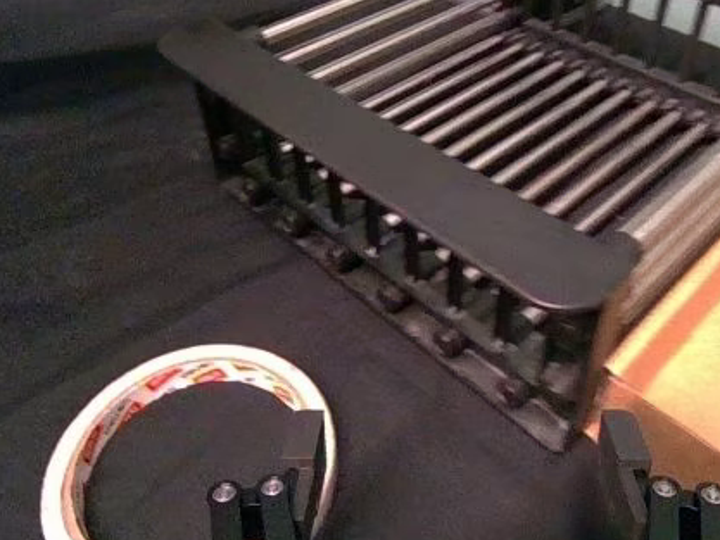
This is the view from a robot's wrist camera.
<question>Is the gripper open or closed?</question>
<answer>Open</answer>
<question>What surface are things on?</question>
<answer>Dark, black cloth-like surface</answer>
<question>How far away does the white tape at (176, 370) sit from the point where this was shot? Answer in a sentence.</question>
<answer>Measured from the camera, the white tape at (176, 370) is 262 millimeters away.</answer>
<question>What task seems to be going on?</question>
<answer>The gripper seems to be reaching toward a tape roll, perhaps to pick it up.</answer>
